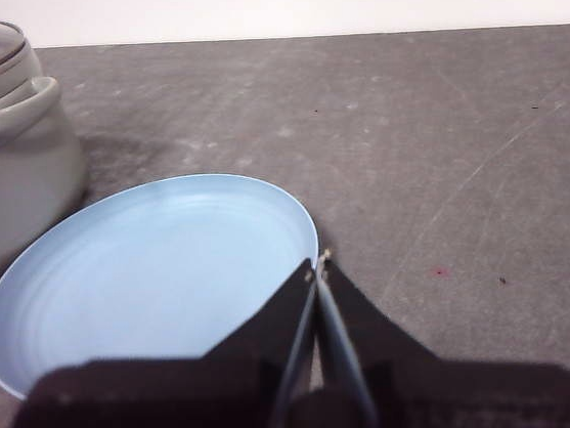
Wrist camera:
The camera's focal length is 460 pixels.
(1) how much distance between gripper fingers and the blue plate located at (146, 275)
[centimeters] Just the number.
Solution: 21.7
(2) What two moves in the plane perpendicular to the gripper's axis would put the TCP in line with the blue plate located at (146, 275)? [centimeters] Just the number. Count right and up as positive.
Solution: (-11.5, -10.1)
